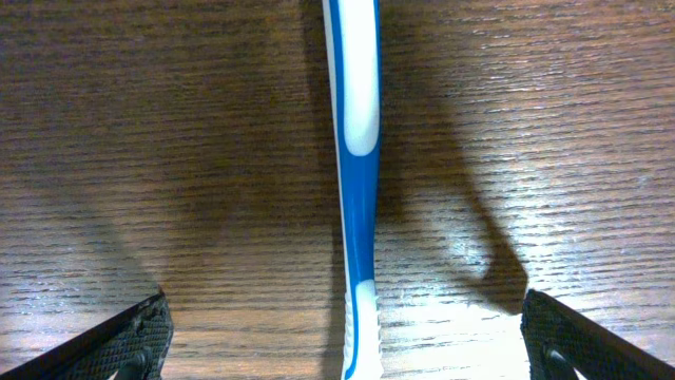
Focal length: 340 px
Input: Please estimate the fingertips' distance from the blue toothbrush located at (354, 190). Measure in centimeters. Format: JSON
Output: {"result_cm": 4.0}
